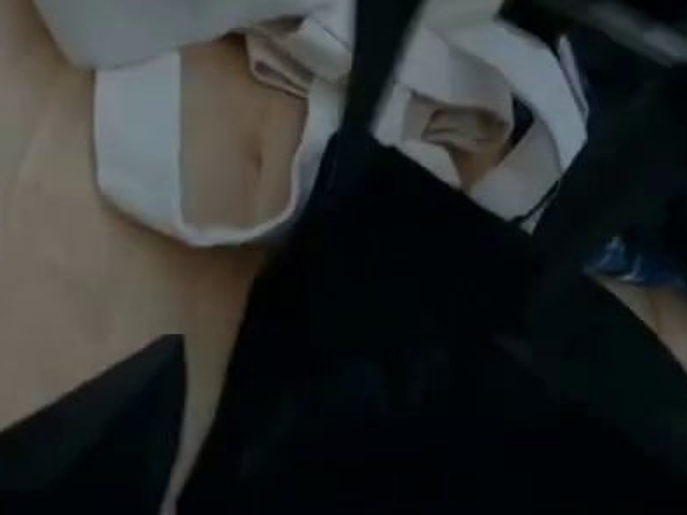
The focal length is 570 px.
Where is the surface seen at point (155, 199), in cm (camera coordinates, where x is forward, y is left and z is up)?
(20.3, 7.0, 2.2)

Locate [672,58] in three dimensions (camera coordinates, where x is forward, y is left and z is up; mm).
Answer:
(165, -90, 55)

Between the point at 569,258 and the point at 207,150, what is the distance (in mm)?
147

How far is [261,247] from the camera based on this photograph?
9.10 inches

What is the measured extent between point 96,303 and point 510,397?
0.474 feet

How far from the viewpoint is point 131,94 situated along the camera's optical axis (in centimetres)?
21.9

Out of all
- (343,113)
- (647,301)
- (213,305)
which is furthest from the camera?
(647,301)

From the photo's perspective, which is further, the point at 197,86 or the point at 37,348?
the point at 197,86

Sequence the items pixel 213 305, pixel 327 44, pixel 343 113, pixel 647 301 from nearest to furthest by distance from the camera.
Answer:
pixel 343 113 < pixel 213 305 < pixel 327 44 < pixel 647 301

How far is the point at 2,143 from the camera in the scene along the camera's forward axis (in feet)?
0.637

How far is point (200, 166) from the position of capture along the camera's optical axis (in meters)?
0.232

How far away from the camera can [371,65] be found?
160 mm

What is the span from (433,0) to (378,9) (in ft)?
0.579

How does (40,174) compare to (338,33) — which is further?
(338,33)

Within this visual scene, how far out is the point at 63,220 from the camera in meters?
0.194

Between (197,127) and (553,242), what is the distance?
0.496 ft

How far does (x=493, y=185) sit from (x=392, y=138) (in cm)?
5.5

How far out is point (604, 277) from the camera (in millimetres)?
351

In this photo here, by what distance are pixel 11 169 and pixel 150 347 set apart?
0.139m

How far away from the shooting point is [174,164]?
211mm

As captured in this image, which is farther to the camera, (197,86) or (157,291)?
(197,86)

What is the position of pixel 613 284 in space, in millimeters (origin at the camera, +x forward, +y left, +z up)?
(354, -159, -16)

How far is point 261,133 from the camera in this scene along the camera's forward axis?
0.258 meters
